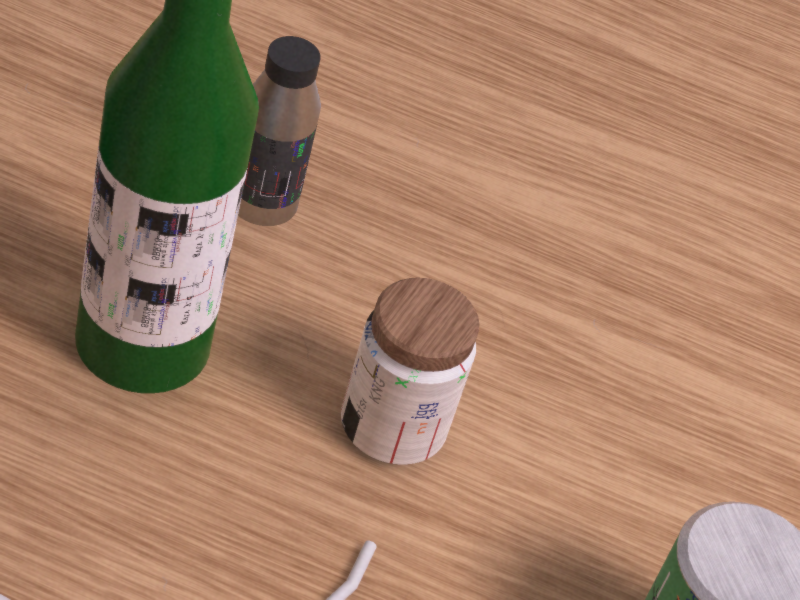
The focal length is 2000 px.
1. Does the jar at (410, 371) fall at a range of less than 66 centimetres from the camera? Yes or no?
No.
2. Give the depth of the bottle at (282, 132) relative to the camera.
Around 114.9 centimetres.
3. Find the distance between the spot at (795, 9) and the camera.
Around 145.8 centimetres.
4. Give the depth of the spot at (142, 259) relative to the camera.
Around 102.4 centimetres.
